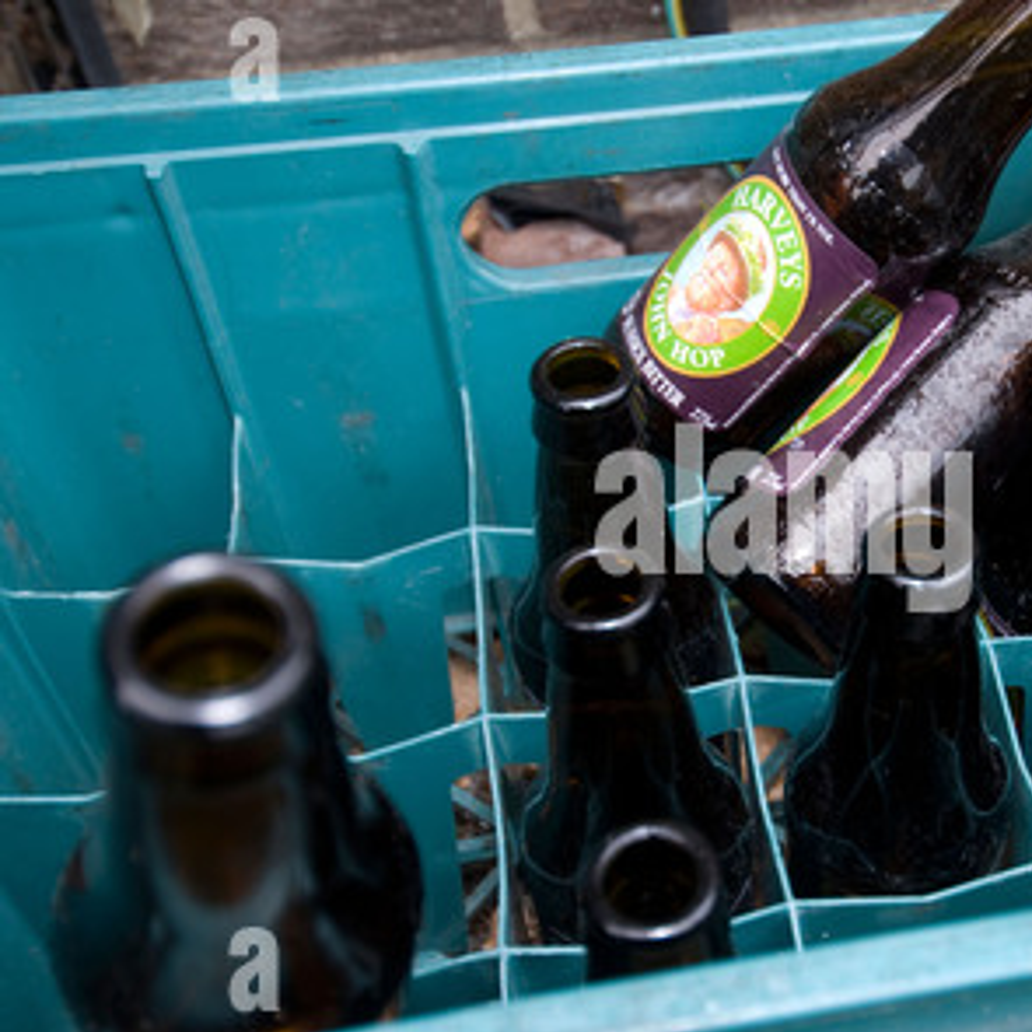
From where the picture was taken, the empty beer bottle at 974,372 is about 23 inches away.
As the crow flies, point 865,152 to the paper label on bottle at 743,295 is 2 inches.
Point 865,152 appears at a camera distance of 23 inches.
